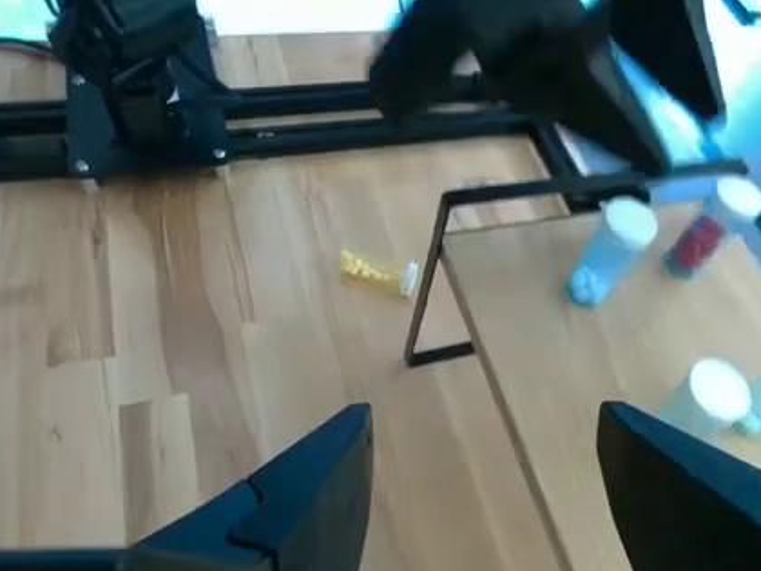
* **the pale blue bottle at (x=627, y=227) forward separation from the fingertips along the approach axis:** 18.0cm.
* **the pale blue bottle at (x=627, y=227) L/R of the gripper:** Right.
